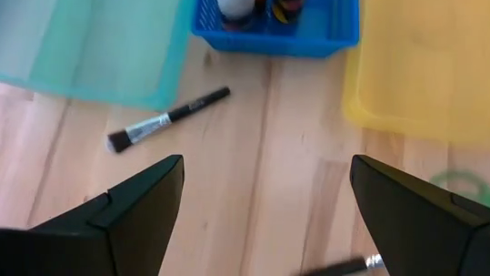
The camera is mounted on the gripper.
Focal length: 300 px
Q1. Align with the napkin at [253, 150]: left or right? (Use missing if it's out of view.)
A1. missing

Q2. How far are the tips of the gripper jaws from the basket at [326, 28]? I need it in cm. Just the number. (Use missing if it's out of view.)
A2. 25.8

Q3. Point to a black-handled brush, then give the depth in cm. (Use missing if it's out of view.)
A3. [167, 118], 29.9 cm

